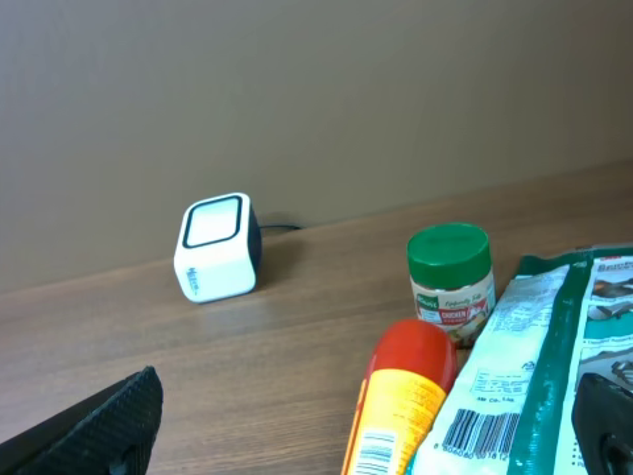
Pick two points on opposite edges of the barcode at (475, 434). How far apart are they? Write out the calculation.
Physical size ~ 3.3 cm
Edge pixels: (447, 432), (511, 437)
Size in pixels = sqrt((511 - 447)**2 + (437 - 432)**2) = 64 px
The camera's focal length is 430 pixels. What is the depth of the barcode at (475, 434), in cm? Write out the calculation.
Distance from the camera = focal length * physical size / size in pixels = 430 * 3.3 / 64 = 22.2 cm
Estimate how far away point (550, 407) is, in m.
0.219
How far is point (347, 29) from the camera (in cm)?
52.1
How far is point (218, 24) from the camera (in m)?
0.514
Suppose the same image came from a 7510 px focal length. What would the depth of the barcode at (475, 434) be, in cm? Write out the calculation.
Distance from the camera = focal length * physical size / size in pixels = 7510 * 3.3 / 64 = 387.2 cm
